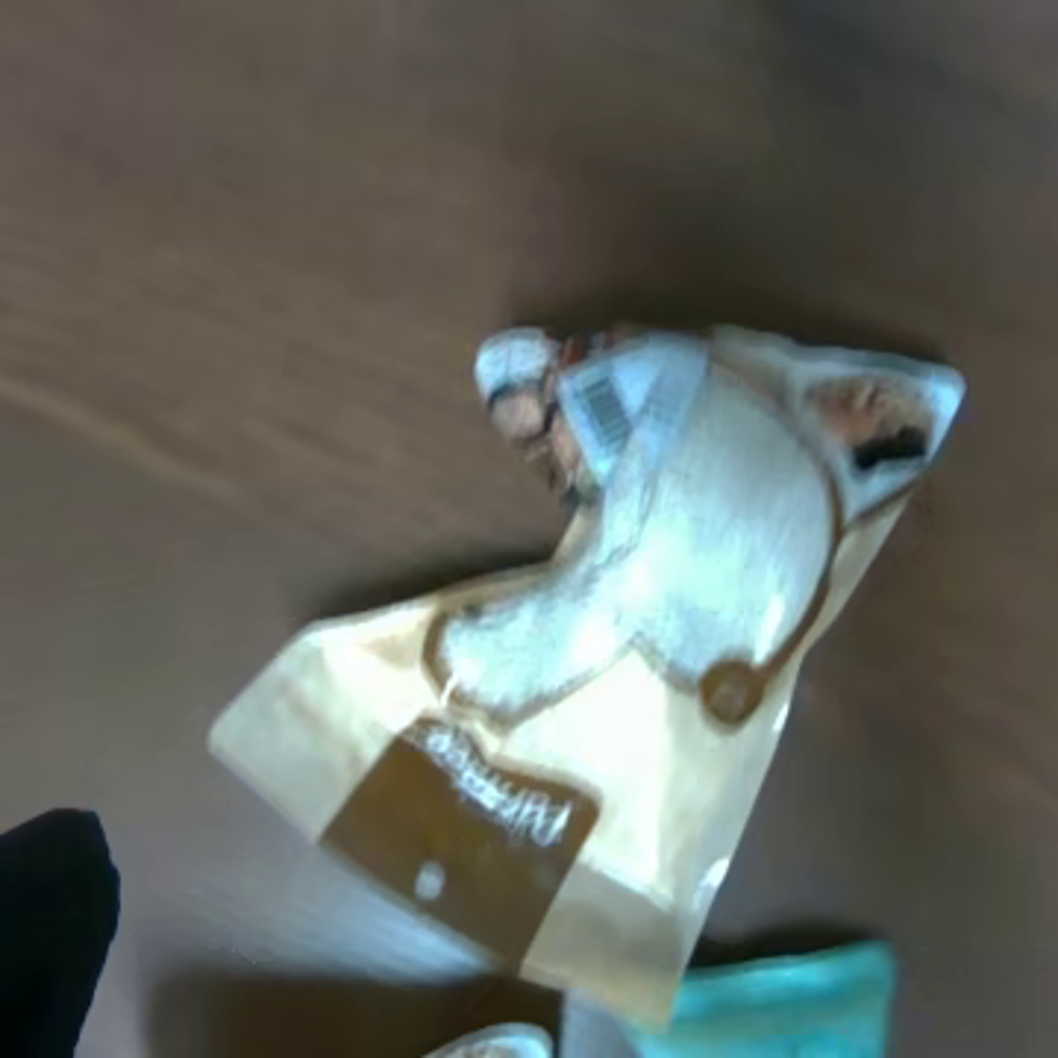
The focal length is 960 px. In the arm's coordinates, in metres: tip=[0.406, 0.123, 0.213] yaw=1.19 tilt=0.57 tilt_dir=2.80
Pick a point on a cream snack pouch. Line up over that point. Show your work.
Cream snack pouch: pixel (506, 733)
Spot straight below the gripper: (575, 713)
Offset right in the picture ≈ -0.021 m
Offset up in the picture ≈ -0.006 m
Picture right, in the arm's axes = (cos(yaw), sin(yaw)) = (cos(1.19), sin(1.19)) = (0.372, 0.928)
Picture up, in the arm's axes = (-sin(yaw), cos(yaw)) = (-0.928, 0.372)
Move = offset right × picture right + offset up × picture up = -0.021 × (0.372, 0.928) + (-0.006) × (-0.928, 0.372) = (-0.002, -0.022) m
Goal = tip + move = (0.406, 0.123) + (-0.002, -0.022) = (0.404, 0.101) m
Length of the move = √((-0.002)² + (-0.022)²) = 0.022 m
Lined up already (within 0.02 m)? 0.022 ≥ 0.02, so no
